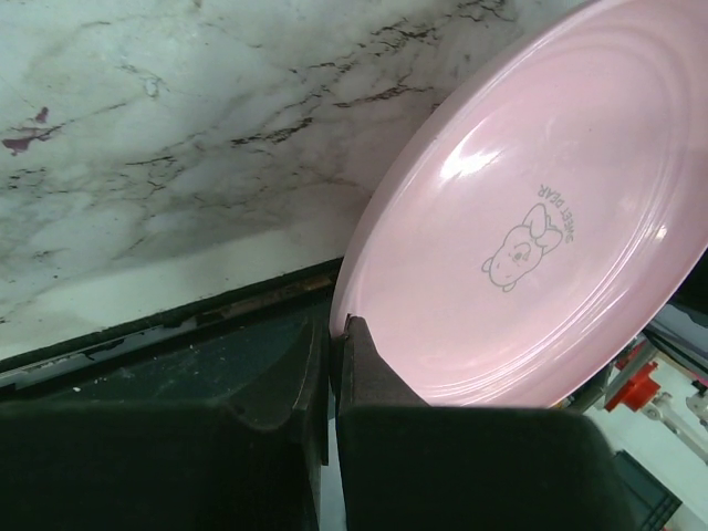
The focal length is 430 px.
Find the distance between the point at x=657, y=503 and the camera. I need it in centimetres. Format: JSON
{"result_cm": 228.6}
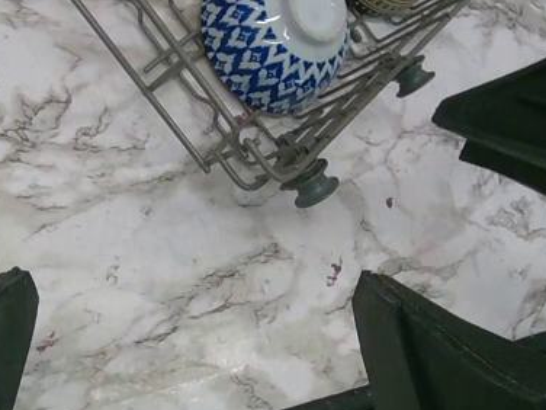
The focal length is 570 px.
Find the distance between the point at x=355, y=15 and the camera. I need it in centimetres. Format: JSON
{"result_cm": 48.9}
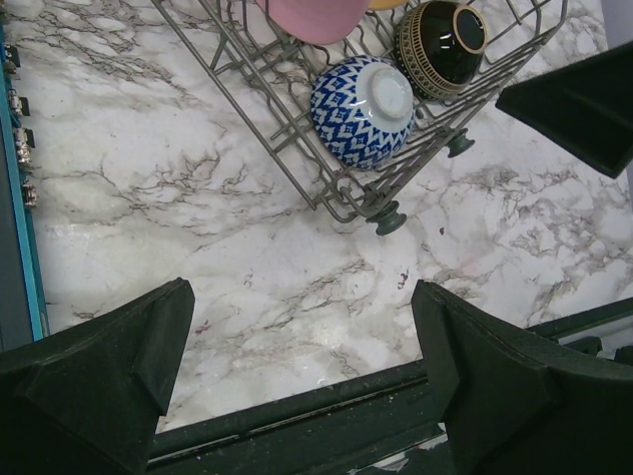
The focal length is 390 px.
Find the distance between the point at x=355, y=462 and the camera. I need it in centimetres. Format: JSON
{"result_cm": 38.6}
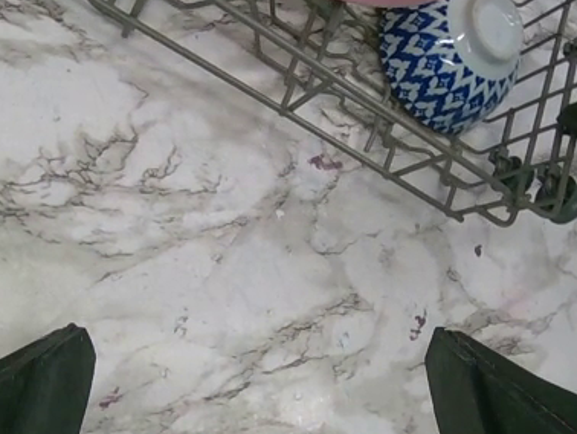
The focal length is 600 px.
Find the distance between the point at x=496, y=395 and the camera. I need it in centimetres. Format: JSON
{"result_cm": 10.6}
